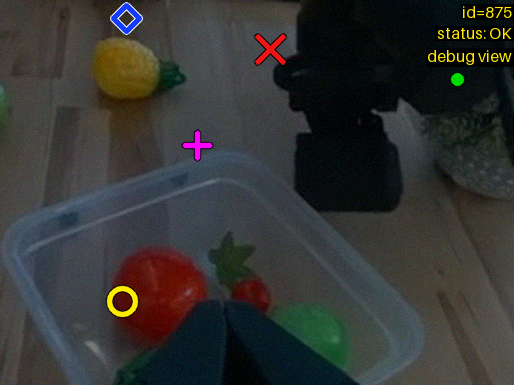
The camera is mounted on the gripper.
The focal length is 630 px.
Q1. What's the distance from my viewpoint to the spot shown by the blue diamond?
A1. 63.4 centimeters.

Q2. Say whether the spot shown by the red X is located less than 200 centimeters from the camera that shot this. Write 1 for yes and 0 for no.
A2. 1

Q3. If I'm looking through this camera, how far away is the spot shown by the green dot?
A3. 32.2 centimeters.

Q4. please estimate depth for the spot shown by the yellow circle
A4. 34.0 centimeters.

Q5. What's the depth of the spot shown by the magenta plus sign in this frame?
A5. 50.7 centimeters.

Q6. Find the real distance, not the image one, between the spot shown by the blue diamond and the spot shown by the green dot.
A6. 40.8 centimeters.

